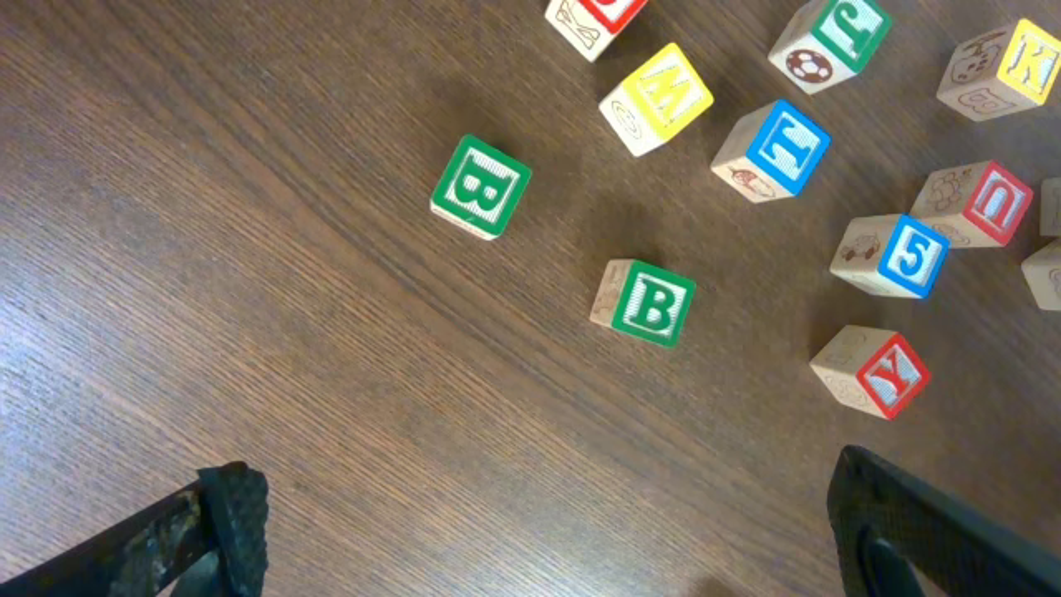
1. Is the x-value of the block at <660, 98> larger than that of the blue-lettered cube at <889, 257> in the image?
no
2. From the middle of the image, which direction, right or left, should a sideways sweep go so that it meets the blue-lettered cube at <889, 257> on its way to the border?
right
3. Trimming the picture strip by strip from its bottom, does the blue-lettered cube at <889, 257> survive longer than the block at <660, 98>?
no
